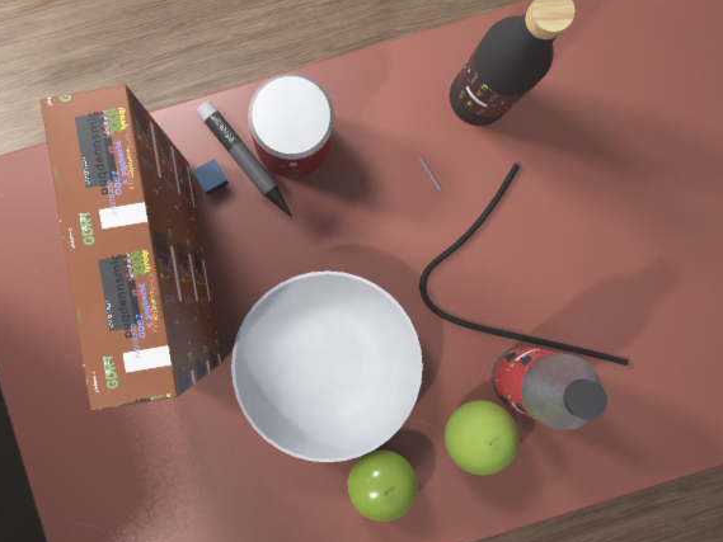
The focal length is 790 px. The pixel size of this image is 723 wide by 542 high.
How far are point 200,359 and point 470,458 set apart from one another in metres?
0.270

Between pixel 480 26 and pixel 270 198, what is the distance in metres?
0.273

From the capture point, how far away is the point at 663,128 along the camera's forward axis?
809 millimetres

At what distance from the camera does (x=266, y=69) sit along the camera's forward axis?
144.4 centimetres

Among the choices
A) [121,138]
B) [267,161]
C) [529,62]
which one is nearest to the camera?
[121,138]

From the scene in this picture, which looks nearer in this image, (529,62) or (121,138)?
(121,138)

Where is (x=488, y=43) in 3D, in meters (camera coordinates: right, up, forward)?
(0.102, 0.183, 0.647)

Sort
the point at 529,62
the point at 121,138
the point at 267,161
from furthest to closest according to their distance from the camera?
the point at 267,161 > the point at 529,62 > the point at 121,138

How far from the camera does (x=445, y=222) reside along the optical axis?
78.9 centimetres

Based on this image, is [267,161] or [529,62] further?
[267,161]

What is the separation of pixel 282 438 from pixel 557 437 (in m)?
0.273

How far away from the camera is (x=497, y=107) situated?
0.719 meters

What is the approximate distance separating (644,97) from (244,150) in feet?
1.320

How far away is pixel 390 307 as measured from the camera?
29.28 inches

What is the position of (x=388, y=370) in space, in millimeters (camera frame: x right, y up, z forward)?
(26, -96, 765)

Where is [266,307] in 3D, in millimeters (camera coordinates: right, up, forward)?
(-90, -35, 739)

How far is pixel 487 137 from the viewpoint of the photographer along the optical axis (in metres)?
0.795

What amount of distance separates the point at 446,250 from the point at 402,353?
11.2 cm

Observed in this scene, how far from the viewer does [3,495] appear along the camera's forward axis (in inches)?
37.97

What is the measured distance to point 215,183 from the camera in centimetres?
74.9

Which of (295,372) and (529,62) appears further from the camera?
(295,372)

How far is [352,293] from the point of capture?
755mm

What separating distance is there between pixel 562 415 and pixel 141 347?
342 millimetres
